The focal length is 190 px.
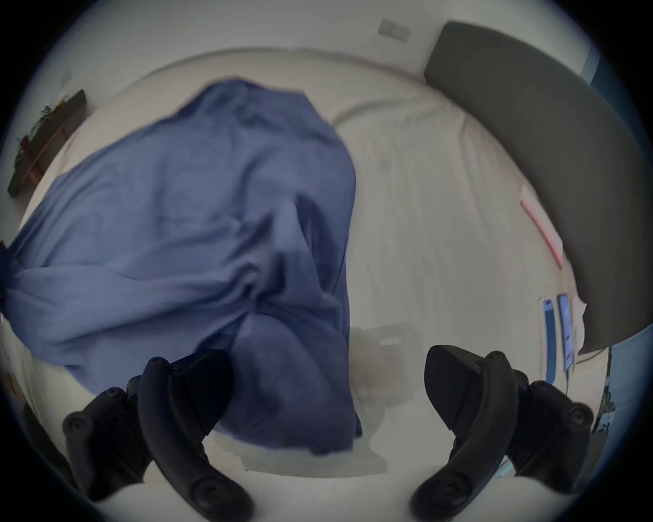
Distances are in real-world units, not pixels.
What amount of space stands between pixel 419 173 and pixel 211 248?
22.2 centimetres

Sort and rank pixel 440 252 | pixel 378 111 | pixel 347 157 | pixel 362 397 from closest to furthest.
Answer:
pixel 362 397, pixel 440 252, pixel 347 157, pixel 378 111

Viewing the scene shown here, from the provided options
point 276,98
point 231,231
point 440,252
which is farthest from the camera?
point 276,98

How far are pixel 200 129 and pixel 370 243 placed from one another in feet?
0.848

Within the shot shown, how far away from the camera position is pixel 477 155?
280mm

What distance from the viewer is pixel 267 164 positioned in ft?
0.518

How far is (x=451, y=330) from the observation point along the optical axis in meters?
0.121

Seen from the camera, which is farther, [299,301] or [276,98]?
[276,98]

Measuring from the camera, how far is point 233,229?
12.7 cm

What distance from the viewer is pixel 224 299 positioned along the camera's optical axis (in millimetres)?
109

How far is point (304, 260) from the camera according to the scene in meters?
0.119

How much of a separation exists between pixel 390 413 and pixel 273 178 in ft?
0.639

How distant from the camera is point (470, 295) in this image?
0.137 meters

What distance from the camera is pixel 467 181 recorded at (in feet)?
0.709

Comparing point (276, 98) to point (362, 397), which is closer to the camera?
point (362, 397)

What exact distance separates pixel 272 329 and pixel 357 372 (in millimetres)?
56

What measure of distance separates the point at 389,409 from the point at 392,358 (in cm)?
3.4

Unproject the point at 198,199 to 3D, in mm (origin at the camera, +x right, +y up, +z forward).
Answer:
(-109, 53, 137)

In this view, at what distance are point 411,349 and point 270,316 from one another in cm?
9.3

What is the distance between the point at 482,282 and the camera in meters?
0.147

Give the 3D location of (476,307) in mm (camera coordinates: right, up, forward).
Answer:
(132, -41, 134)

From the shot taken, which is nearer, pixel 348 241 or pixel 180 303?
pixel 180 303

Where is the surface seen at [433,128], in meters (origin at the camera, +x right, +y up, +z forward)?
(0.206, 0.256, 0.276)
